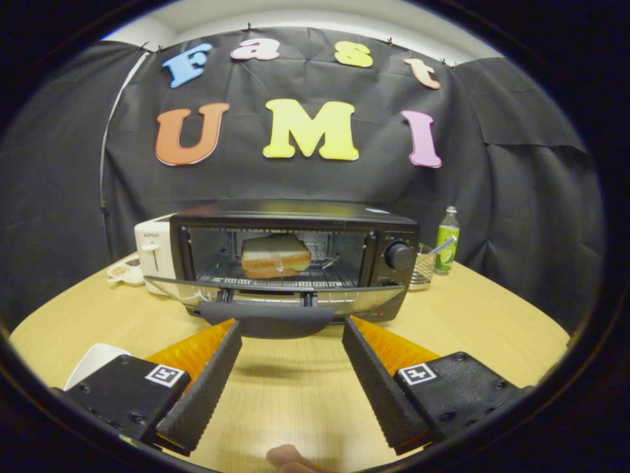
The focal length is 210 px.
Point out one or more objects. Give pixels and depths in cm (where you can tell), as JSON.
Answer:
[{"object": "small dish", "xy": [125, 270], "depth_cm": 37.9}, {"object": "green bottle", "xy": [444, 234], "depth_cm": 50.1}, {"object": "wire basket", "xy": [422, 269]}, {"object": "black toaster oven", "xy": [298, 217], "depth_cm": 24.8}, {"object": "white plate", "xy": [91, 361]}, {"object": "white toaster", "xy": [155, 253], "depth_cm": 29.9}]

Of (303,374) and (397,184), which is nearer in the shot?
(303,374)

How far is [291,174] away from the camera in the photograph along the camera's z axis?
2.325 feet

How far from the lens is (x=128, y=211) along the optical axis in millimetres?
622

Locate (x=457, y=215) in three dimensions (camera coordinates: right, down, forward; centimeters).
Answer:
(64.3, -11.3, 81.2)

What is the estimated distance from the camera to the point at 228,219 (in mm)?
236

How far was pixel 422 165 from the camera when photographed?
0.74 meters

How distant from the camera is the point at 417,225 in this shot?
256mm

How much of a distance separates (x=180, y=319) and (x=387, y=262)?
33.8 cm

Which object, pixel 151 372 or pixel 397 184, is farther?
pixel 397 184

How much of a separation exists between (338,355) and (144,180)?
900 mm

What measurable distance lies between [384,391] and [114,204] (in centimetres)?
104.8

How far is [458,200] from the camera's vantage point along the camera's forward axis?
0.80m

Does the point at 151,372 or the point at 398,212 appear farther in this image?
the point at 398,212

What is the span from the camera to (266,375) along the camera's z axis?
0.20 m

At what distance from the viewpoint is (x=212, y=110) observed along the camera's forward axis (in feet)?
2.09

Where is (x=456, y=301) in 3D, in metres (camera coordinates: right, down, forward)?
(0.312, 0.154, 0.372)

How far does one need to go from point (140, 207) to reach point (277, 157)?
58.4cm
